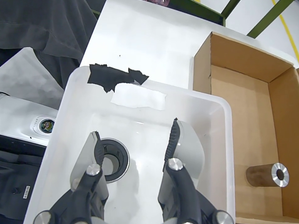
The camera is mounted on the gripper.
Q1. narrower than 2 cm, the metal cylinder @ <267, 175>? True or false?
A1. false

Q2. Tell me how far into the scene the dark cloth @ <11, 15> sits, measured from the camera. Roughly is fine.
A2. The camera's distance to the dark cloth @ <11, 15> comes out to 31 cm.

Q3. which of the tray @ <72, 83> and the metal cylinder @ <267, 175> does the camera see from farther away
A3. Between the tray @ <72, 83> and the metal cylinder @ <267, 175>, the more distant from the lens is the metal cylinder.

